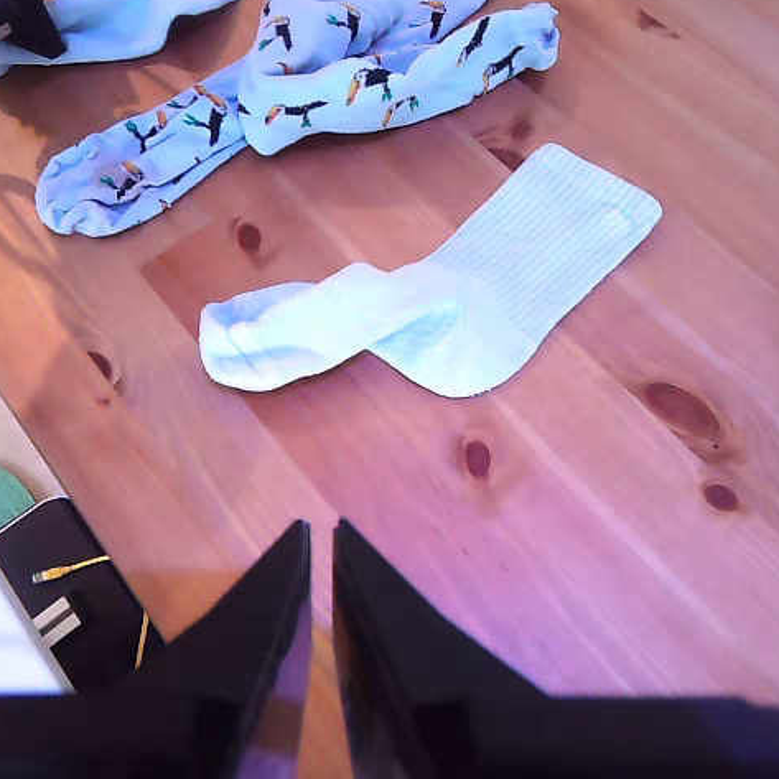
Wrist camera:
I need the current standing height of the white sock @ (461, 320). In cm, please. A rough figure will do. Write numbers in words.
Three centimetres.
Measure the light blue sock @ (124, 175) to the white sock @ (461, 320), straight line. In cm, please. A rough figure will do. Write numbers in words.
Nineteen centimetres.
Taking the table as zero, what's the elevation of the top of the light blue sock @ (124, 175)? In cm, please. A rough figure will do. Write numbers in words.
Two centimetres.
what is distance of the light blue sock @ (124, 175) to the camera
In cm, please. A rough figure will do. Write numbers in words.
Thirty-eight centimetres.
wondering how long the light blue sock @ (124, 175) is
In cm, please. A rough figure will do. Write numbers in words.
Eleven centimetres.
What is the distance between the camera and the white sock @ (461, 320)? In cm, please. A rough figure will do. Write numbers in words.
Thirty-three centimetres.
